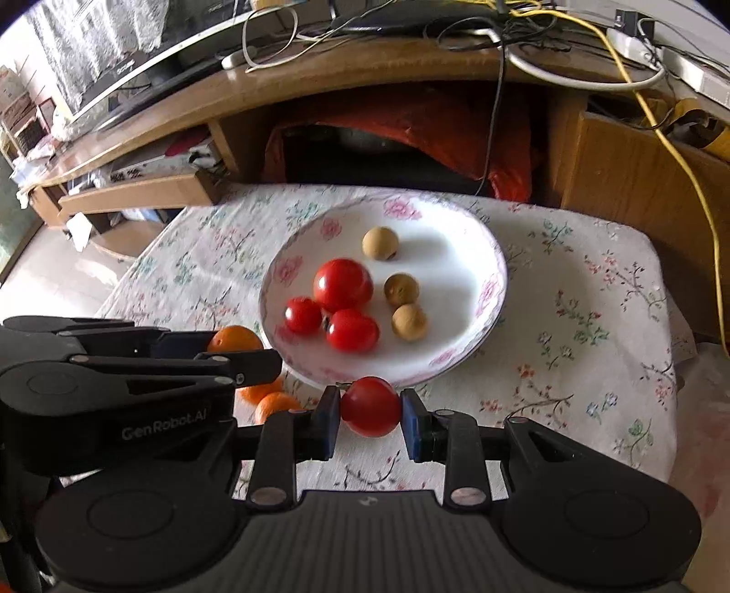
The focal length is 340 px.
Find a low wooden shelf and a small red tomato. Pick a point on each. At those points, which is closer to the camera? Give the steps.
Low wooden shelf: at (136, 192), depth ≈ 43.1 cm
Small red tomato: at (371, 405), depth ≈ 13.2 cm
Depths: 13.2 < 43.1
Closer to the camera: small red tomato
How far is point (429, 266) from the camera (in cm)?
26.3
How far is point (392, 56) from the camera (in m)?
0.24
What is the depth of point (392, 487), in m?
0.19
